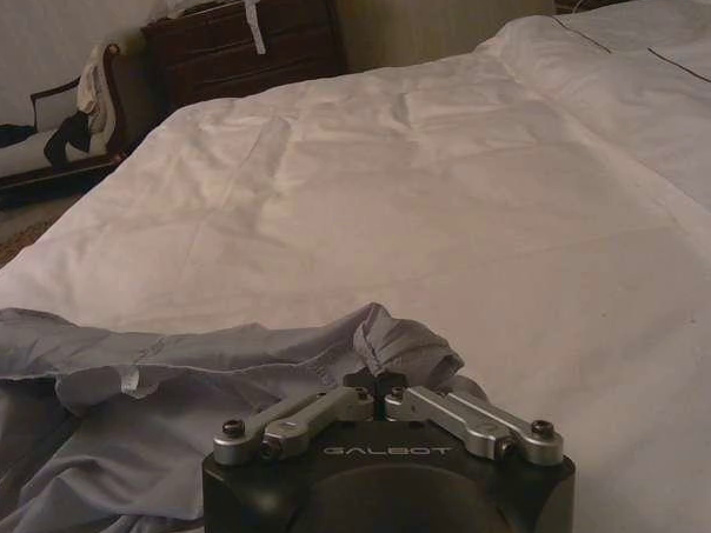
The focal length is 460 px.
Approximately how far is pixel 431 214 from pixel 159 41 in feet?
9.44

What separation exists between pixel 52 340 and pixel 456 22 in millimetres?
3510

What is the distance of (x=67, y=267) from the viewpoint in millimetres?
733

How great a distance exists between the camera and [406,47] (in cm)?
334.3

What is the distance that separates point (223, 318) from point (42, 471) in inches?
9.23

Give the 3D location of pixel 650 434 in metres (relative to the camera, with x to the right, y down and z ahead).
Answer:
(0.208, 0.119, 0.322)

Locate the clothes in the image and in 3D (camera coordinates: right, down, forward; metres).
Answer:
[154, 424], at (-0.159, 0.126, 0.360)

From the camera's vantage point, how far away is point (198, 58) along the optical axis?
288.8 cm

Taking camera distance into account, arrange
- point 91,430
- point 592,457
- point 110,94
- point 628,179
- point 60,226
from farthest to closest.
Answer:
point 110,94
point 60,226
point 628,179
point 91,430
point 592,457

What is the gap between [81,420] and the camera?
39.6cm

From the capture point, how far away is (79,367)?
36.6cm

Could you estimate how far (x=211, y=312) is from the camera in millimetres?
565

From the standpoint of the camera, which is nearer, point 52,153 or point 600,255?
point 600,255

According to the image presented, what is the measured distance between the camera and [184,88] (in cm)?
298.7

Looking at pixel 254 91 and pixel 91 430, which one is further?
pixel 254 91

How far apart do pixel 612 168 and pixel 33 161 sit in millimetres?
3422

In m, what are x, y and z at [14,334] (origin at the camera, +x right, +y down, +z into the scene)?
(-0.313, 0.063, 0.413)

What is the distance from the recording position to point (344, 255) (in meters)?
0.61
